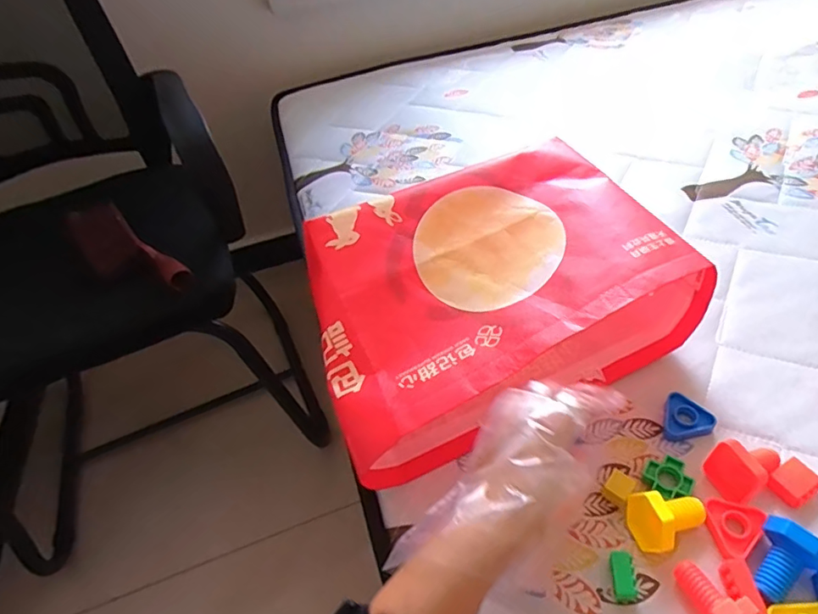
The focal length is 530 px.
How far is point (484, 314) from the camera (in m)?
0.468
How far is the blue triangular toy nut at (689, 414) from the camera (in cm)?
49.2
